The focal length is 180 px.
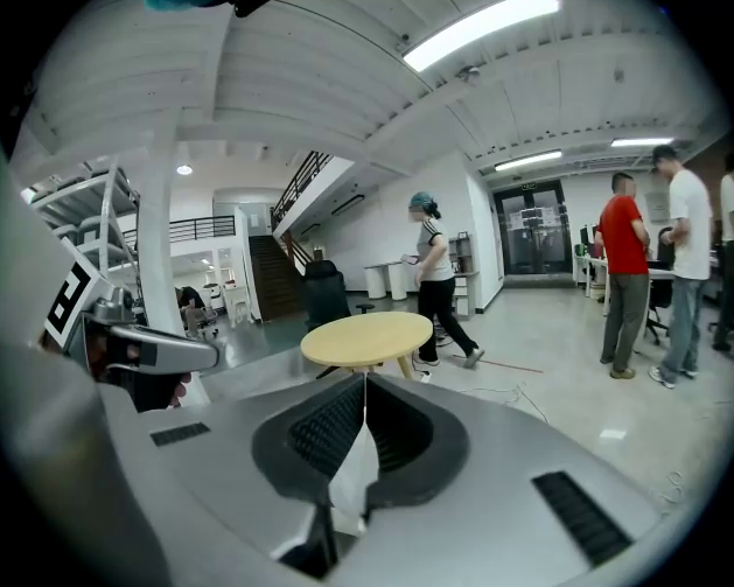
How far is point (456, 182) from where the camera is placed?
244.7 centimetres

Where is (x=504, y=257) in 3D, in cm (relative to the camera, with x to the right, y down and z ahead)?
(369.5, -95.7, 395.9)

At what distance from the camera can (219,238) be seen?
533.8 cm

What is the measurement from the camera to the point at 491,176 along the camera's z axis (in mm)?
2987

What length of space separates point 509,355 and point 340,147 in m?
3.123

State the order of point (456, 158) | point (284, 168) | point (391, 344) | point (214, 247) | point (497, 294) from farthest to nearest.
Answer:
point (284, 168) > point (214, 247) > point (497, 294) > point (456, 158) > point (391, 344)

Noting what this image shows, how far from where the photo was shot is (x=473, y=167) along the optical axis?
266.7cm

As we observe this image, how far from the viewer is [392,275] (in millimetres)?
3350

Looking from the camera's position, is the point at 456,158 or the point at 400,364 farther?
the point at 456,158

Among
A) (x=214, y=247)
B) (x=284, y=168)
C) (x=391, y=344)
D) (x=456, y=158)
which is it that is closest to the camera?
(x=391, y=344)

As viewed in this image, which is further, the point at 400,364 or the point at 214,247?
the point at 214,247

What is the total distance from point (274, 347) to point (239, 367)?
0.473m

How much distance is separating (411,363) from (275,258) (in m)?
5.289

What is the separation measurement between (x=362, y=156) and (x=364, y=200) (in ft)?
6.220

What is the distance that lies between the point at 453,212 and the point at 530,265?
2.914 meters

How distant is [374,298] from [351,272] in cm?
138.6

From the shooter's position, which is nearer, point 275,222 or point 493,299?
point 493,299

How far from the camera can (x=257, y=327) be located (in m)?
2.735

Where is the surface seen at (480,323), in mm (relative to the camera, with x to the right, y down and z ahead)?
(1610, 438, 2239)

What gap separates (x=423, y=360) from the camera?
1663mm

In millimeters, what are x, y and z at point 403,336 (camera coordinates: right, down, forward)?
(139, 167, 660)

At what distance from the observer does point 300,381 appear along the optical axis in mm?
1618

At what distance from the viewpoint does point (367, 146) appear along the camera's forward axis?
2118 mm
